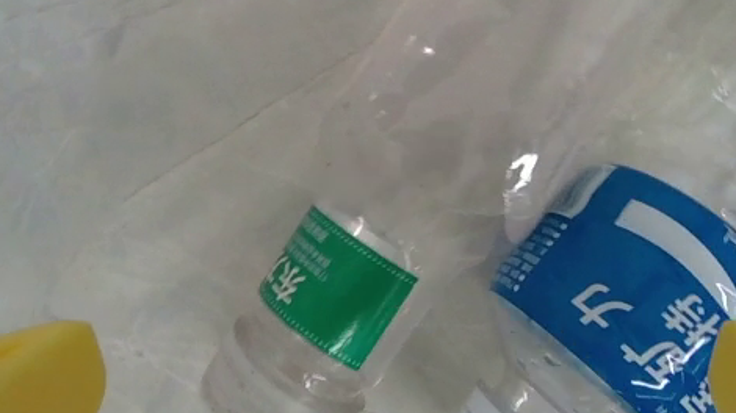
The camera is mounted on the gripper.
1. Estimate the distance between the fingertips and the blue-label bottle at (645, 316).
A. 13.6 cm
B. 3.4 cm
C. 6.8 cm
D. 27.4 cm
C
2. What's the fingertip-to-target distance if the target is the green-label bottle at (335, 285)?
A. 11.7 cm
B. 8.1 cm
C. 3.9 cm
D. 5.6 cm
D
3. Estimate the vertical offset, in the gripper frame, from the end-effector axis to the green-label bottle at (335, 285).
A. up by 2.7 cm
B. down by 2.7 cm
B
